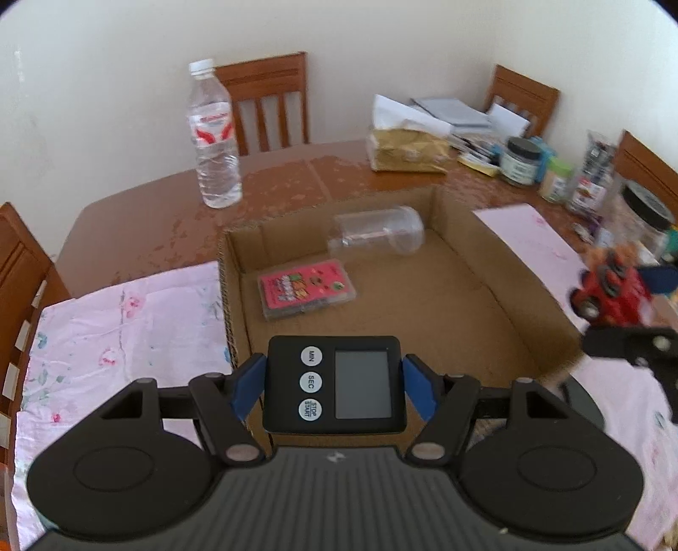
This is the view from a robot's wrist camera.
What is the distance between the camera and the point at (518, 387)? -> 0.082 m
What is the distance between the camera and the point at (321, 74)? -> 1.021 m
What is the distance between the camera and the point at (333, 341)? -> 0.154 m
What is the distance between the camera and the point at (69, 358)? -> 0.258 m
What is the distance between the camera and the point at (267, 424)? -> 0.130 m
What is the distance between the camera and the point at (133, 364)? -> 0.261 m
